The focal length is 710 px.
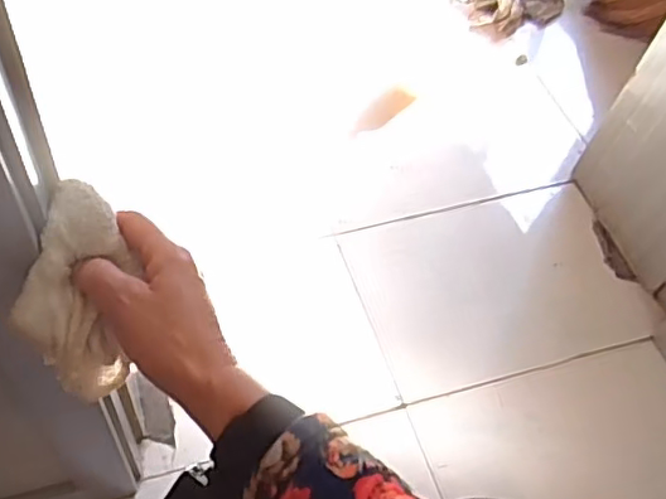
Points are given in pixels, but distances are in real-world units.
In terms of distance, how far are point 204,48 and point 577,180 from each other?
2.378 feet

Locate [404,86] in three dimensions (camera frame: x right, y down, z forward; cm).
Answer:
(13.3, -31.2, 135.5)

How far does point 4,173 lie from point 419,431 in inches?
28.24

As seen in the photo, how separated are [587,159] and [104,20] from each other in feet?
2.93

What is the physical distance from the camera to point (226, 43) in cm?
137.2

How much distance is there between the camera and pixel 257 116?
1.33 meters

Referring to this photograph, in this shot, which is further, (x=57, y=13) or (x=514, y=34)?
(x=514, y=34)

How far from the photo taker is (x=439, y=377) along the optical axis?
103.9 cm

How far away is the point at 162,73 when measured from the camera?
1.32m

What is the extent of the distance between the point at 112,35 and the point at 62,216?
972mm

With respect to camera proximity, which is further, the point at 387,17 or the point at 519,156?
the point at 387,17

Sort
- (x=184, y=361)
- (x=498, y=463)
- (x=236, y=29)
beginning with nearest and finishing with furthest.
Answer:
1. (x=184, y=361)
2. (x=498, y=463)
3. (x=236, y=29)

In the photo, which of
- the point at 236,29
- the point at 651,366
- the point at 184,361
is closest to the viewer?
the point at 184,361

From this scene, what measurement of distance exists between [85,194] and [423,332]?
2.345 ft

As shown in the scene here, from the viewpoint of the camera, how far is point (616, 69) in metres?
1.45

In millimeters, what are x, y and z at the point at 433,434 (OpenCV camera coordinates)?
(131, 244, 962)

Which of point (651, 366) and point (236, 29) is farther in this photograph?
point (236, 29)

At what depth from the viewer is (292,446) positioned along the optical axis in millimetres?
384

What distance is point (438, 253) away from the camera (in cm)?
111.5

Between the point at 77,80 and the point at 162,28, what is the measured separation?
0.646 feet

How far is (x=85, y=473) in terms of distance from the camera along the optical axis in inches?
31.47

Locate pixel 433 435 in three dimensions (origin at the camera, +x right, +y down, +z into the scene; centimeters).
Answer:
(13.1, 24.5, 96.2)

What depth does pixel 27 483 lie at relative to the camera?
0.83m
